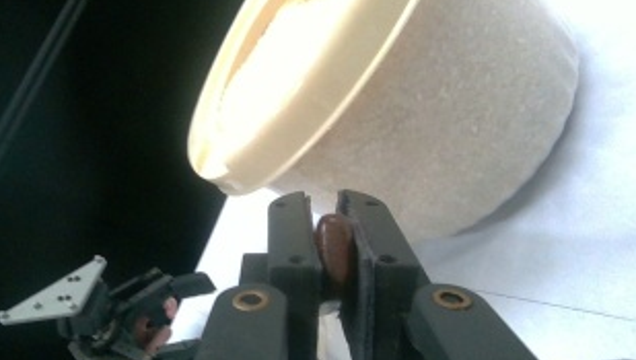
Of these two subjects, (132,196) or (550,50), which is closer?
(550,50)

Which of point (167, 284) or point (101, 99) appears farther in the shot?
point (101, 99)

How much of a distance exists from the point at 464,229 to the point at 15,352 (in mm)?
1192

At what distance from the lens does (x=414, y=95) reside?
0.613ft

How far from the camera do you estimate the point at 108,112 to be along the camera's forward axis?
1.167 m

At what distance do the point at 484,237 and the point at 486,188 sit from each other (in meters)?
0.045

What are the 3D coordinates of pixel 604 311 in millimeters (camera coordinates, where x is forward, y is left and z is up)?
(191, -118, -55)

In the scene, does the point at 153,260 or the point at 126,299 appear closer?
the point at 126,299

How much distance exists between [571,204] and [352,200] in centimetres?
15.9

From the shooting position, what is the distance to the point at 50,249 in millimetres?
1074

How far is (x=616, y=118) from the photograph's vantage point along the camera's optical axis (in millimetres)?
227

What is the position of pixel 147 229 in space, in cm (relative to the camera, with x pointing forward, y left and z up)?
(121.7, 48.0, -13.9)

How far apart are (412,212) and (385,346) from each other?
15.4 cm

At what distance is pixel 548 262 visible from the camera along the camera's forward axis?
220 millimetres

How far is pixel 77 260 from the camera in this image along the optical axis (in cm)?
111.0

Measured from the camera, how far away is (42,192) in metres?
1.072

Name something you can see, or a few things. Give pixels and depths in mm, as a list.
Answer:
- container [422,89]: 187 mm
- spoon handle [332,245]: 93 mm

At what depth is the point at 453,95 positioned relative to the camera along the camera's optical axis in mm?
193
